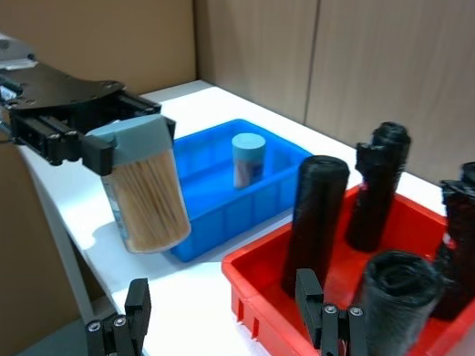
Q1. Depth estimate for the held tub seen at column 147, row 198, please.
A1. I'd estimate 8.3 in.

Q2. How much distance lies between the held tub seen at column 147, row 198 and the spot at column 111, row 169, point to point?
A2. Roughly 1.1 in in a straight line.

Q3. How far is the spot at column 140, row 114 from where the picture was taken?
A3. Around 9.7 in.

Q4. Checking: how far is the spot at column 263, row 190 from the spot at column 295, row 135?
A4. Estimated: 11.3 in.

Q5. Find the distance between the spot at column 19, row 3 and the camera.
A5. 24.7 in, roughly.

